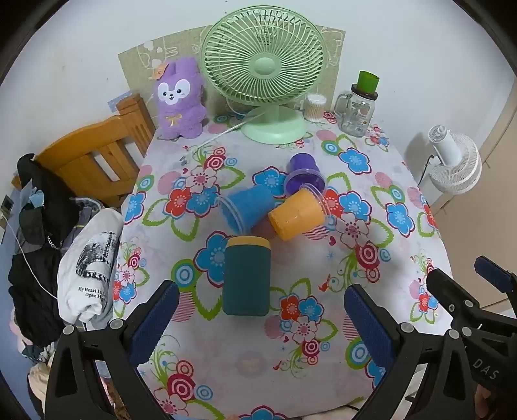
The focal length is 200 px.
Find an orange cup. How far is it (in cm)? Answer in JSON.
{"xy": [304, 210], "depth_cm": 29.6}
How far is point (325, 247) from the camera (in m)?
0.333
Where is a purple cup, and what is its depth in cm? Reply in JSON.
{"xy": [302, 168], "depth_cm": 33.3}
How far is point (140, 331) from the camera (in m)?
0.065
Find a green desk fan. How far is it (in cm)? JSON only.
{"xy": [262, 56], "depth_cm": 22.9}
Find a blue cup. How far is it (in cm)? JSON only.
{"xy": [243, 207], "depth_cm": 30.0}
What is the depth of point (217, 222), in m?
0.362
